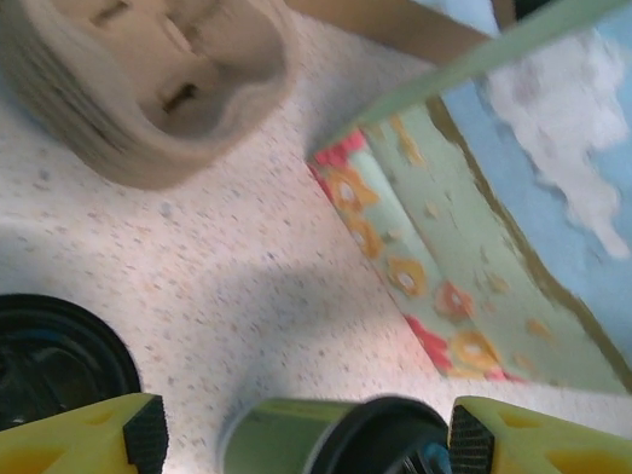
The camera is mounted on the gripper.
[request] How far from the camera would you say pixel [108, 382] is? (in cm) Round it. Spell it out.
[reply] eighteen centimetres
[request] Tell me the distance from the viewpoint to pixel [345, 252]. (in cm) Round it. Spell it out.
[reply] thirty-four centimetres
[request] is pixel [267, 226] closer than 10 centimetres to the camera
[reply] no
[request] What's the depth of pixel [585, 148] in this frame? (in cm) Round it. Spell it out.
[reply] twenty centimetres
